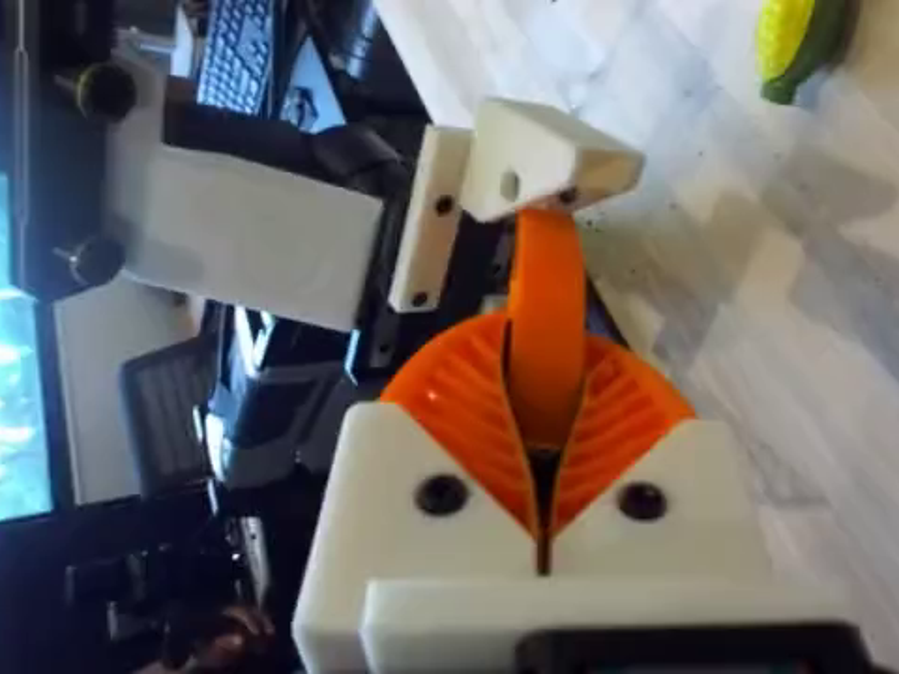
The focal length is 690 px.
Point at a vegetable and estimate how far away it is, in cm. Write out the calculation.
Position in the image: (798, 43)
Edges: (757, 52), (840, 52)
Span in pixels = 840 - 757 = 83 px
Real span ~ 3.8 cm
Depth = focal length * real span / span in pixels = 690 * 3.8 / 83 = 31.6 cm
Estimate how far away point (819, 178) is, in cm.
32.2
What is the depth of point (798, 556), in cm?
34.3
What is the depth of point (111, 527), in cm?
165.3
